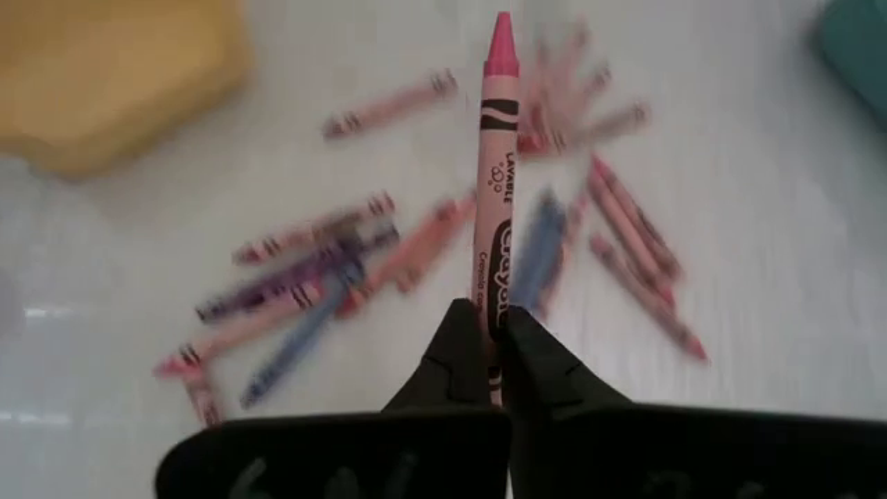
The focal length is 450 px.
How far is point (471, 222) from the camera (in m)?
0.28
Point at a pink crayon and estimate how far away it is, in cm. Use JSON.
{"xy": [438, 88], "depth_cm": 31.8}
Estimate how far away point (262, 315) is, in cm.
23.2
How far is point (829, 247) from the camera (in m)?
0.31
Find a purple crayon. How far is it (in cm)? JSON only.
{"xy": [367, 240], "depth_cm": 26.0}
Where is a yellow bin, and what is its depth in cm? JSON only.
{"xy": [118, 64], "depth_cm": 26.8}
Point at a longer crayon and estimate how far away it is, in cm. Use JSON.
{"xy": [309, 234], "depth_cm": 25.6}
